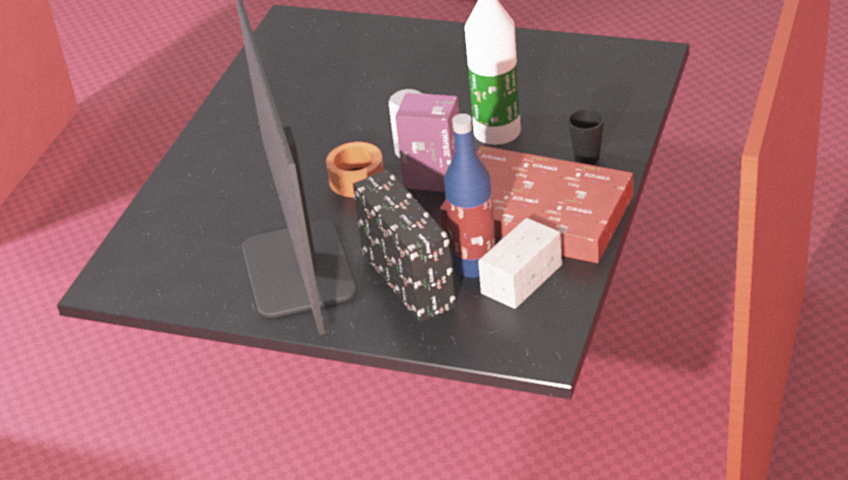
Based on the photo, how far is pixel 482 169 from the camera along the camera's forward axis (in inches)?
100.38

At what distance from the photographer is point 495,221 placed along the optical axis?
2.698 meters

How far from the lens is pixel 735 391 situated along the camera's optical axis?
7.623 feet

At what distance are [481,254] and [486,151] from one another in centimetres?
28.5

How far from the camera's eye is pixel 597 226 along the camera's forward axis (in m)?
2.657

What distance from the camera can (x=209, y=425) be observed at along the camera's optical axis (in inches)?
130.15

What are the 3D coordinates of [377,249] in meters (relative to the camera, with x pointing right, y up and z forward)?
(-0.078, -0.016, 2.648)

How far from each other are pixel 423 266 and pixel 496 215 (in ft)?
0.779

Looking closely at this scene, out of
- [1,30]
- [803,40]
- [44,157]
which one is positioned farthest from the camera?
[44,157]

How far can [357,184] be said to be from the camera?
103.73 inches

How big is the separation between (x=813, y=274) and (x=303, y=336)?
1408 mm

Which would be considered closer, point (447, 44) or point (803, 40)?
point (803, 40)

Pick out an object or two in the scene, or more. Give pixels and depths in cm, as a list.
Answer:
- box (520, 262): 256.9 cm

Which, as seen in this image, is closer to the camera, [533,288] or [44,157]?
[533,288]

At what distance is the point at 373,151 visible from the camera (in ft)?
9.466

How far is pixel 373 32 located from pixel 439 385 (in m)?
0.759

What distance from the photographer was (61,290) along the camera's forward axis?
3692mm

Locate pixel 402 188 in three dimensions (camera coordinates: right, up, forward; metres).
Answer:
(-0.036, 0.086, 2.615)
